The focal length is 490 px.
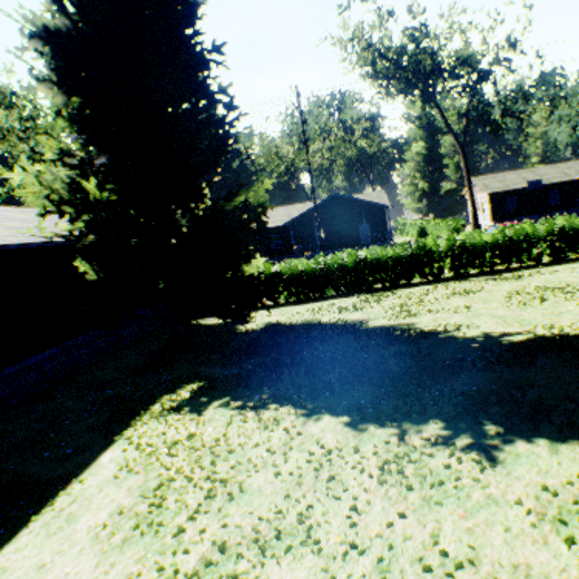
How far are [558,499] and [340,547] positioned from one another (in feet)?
8.78

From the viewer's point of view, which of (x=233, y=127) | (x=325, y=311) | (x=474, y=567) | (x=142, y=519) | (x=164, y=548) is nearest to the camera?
(x=474, y=567)

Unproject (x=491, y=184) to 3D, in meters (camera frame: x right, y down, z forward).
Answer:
(24.27, -12.49, 56.54)

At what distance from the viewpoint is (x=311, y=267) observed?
84.0 ft

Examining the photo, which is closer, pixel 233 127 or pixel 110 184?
pixel 110 184

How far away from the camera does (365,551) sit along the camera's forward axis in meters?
5.55

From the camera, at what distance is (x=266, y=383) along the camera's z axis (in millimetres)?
12631

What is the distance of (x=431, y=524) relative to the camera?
228 inches

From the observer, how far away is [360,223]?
54442mm

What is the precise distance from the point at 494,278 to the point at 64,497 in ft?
63.5

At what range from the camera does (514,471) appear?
6480 mm

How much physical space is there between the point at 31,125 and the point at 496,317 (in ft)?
130

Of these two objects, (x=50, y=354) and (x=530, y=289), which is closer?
(x=50, y=354)

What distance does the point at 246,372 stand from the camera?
45.5 feet

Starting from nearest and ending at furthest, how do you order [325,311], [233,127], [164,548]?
[164,548] → [233,127] → [325,311]

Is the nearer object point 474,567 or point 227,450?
point 474,567

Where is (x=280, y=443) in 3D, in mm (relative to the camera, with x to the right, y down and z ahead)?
(-120, 2743, 8889)

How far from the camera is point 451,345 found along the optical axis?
12931 mm

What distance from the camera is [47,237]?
53.4ft

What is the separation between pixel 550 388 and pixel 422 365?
10.5 feet

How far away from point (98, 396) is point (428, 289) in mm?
14401

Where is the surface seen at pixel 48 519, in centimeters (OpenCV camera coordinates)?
(-356, 345, 789)

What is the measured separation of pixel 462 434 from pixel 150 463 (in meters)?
5.44
